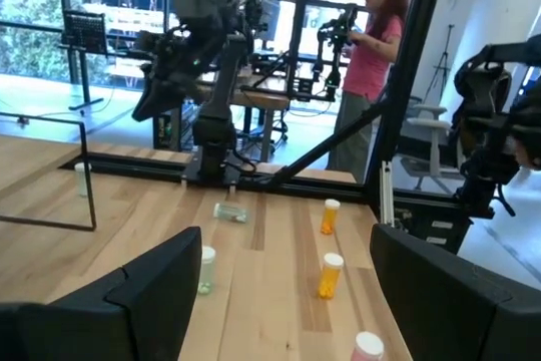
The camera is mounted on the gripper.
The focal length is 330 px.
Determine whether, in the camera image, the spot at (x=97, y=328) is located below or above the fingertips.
Below.
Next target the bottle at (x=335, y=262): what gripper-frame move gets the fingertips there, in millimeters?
93 millimeters right / 190 millimeters down / 274 millimeters forward.
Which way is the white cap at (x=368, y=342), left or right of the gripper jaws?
Right.
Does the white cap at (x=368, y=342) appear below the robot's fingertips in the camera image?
Yes.
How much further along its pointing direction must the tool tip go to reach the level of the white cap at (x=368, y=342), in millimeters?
Approximately 147 millimeters.
